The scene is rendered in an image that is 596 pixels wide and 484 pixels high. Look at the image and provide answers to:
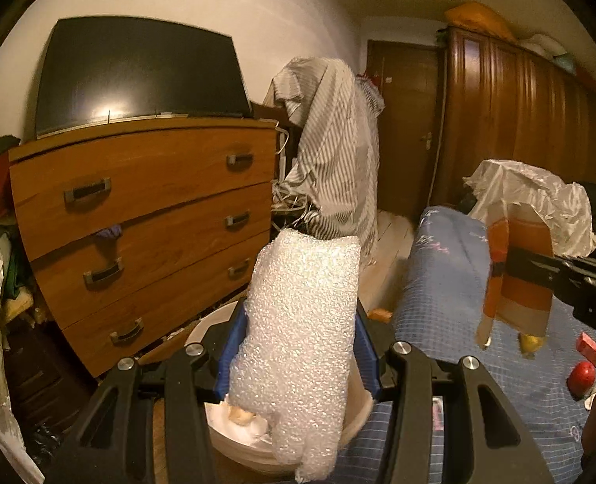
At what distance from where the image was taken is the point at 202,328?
28.6 cm

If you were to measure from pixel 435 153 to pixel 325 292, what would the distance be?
2.67m

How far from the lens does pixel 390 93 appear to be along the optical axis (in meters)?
2.13

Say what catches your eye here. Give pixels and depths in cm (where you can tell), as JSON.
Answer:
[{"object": "small red box", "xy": [589, 347]}, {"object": "bubble wrap", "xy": [297, 339], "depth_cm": 8.1}, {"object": "white bin", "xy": [221, 314]}]

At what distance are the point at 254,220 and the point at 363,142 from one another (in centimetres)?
107.7

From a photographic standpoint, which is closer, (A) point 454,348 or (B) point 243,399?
(B) point 243,399

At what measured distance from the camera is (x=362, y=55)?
2063 millimetres

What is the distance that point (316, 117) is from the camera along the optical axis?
1187 mm

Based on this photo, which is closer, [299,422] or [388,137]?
[299,422]

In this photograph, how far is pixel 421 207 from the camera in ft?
7.88

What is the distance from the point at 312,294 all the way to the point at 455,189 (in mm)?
2165

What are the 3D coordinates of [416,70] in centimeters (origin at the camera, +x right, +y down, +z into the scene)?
(126.5, -185.3, 187.0)

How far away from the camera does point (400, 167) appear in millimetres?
2370

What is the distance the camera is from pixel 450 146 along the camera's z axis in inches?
64.23

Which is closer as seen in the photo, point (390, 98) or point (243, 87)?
point (243, 87)

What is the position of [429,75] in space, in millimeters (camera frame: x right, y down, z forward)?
(1388, -1779, 1812)

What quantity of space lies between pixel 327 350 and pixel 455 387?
0.153ft

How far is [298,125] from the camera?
1.29 meters
